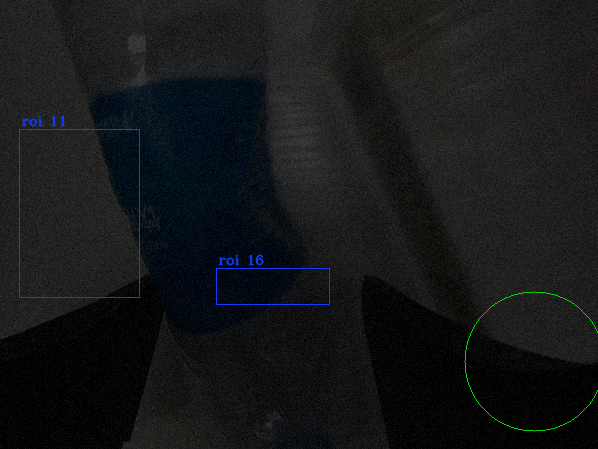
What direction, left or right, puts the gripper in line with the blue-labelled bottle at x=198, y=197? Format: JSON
{"result": "left"}
